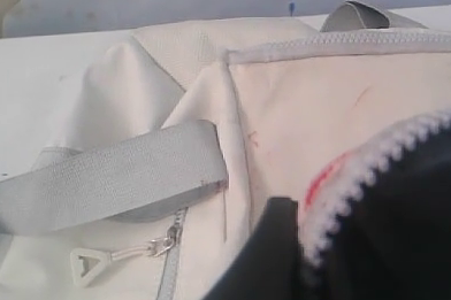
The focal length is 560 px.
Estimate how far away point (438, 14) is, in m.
0.53
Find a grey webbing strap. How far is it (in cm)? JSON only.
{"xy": [169, 168], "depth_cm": 34.0}
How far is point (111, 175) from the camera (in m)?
0.34
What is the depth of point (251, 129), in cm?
36.6
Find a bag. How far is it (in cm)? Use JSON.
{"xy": [203, 120], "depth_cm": 36.1}
